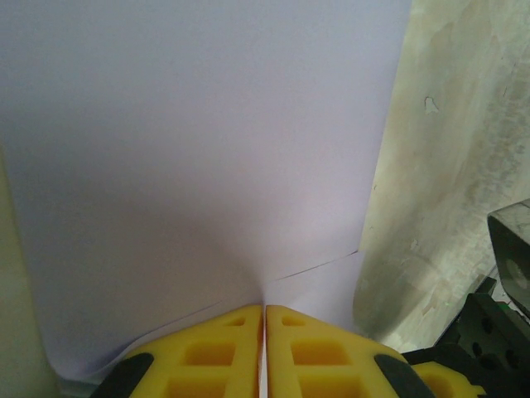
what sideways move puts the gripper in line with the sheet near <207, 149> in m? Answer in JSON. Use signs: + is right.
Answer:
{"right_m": -0.011}
